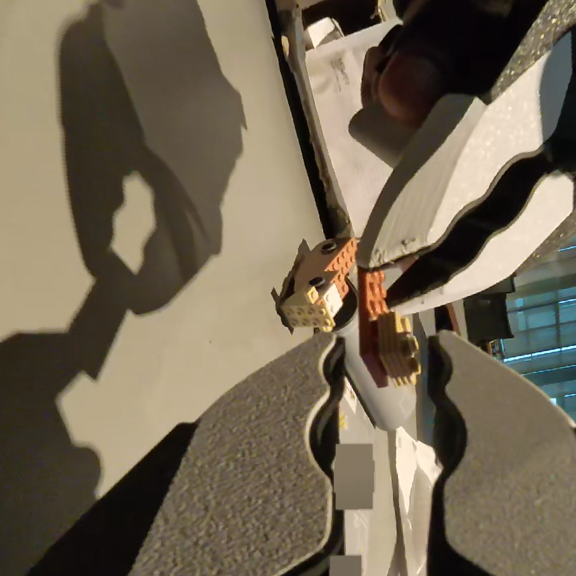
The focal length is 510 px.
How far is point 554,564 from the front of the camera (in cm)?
5.8

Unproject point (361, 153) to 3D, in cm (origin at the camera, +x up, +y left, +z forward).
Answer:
(11.7, -7.3, 48.4)

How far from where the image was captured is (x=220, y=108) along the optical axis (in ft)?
1.082

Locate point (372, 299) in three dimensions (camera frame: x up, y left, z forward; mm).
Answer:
(-4, -26, 149)

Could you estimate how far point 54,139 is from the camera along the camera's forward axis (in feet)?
0.658

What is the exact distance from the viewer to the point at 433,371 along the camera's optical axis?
0.374 feet

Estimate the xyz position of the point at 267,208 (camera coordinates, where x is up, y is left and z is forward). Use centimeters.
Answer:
(4.8, 0.8, 35.3)

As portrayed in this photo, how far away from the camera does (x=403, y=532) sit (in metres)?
0.434

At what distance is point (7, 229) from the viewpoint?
0.171 m

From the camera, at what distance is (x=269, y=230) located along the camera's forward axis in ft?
1.140

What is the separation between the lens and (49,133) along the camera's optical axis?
20.0cm

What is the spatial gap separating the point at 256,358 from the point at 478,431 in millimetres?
207

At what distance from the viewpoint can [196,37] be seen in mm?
326
